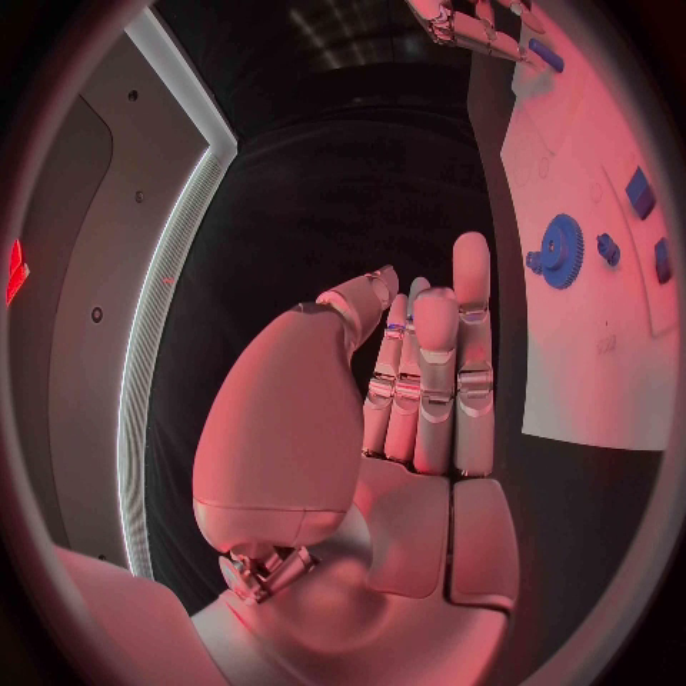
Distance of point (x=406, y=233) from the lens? 66.6 cm
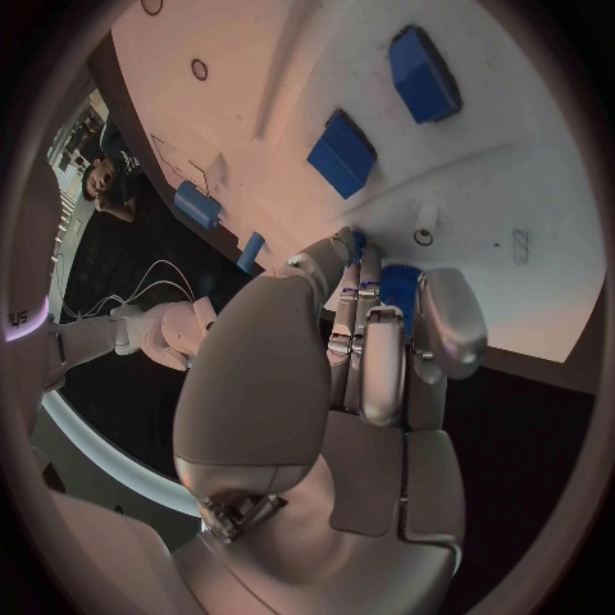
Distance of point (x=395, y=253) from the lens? 11.6 cm
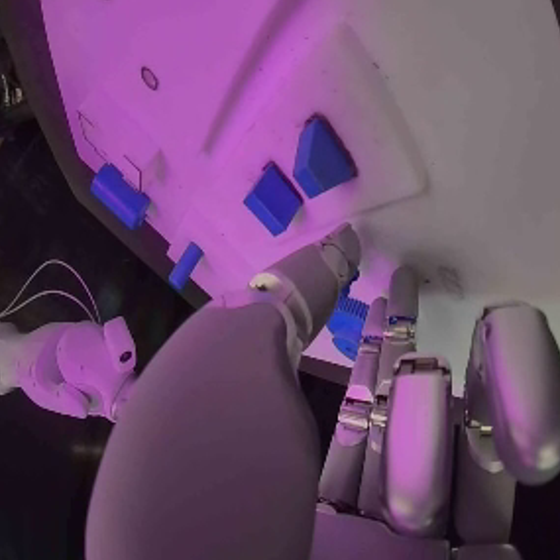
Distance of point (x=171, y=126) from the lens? 15.2 cm
